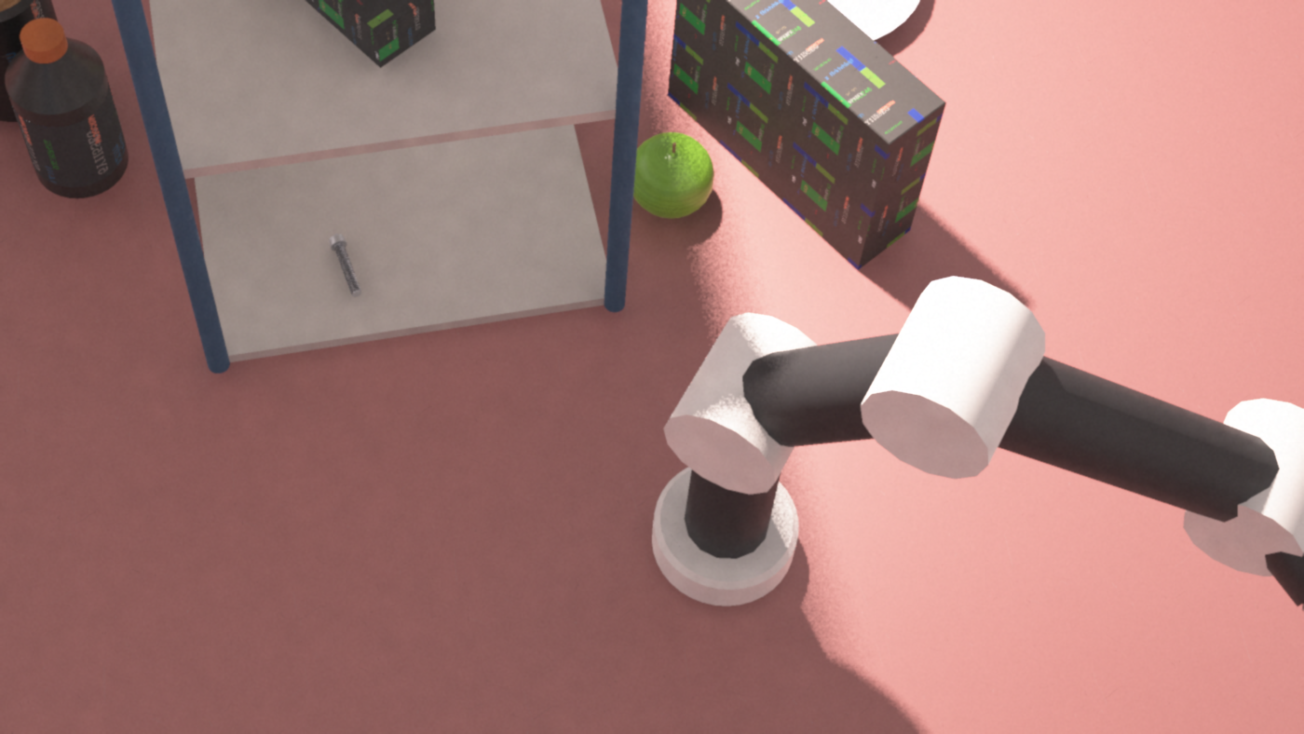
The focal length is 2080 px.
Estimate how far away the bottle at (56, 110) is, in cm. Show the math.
Physical size ≈ 6.9 cm
Edges: (18, 123), (111, 92)
Size in pixels = sqrt((111 - 18)^2 + (123 - 92)^2) = 98 px
Depth = focal length * physical size / size in pixels = 2080 * 6.9 / 98 = 146.4 cm
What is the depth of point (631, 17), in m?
1.24
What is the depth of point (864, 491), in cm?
146.6
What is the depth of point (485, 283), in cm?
152.6
